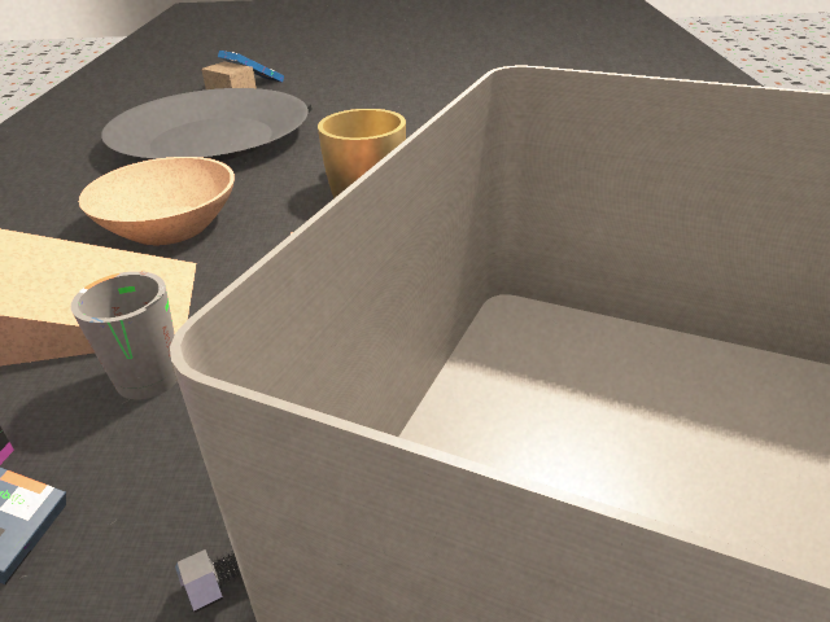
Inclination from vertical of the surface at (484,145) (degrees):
0 degrees
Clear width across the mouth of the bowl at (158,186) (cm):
14.0 cm
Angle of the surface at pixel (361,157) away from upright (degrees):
2 degrees
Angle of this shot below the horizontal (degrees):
36 degrees
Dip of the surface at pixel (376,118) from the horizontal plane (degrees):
89 degrees
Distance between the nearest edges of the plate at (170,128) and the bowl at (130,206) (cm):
3.4 cm
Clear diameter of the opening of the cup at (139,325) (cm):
5.2 cm
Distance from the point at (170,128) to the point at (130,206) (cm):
25.6 cm
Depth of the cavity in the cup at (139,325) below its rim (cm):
7.0 cm
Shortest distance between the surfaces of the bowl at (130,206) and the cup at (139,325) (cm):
14.1 cm
